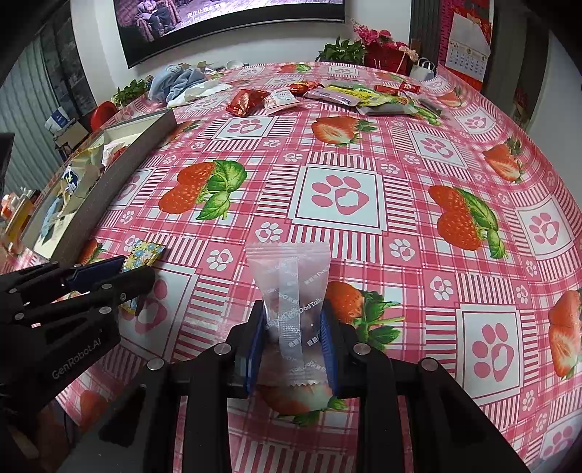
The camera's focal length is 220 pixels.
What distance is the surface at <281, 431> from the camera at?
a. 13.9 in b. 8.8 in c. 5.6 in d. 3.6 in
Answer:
d. 3.6 in
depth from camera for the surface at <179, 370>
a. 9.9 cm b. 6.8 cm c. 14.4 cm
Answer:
b. 6.8 cm
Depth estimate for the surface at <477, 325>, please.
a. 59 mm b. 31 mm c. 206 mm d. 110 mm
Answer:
d. 110 mm
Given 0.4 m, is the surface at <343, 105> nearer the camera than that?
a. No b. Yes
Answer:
b. Yes
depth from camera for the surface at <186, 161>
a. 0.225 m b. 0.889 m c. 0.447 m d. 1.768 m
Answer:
a. 0.225 m
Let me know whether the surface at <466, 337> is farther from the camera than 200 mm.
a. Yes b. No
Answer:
b. No
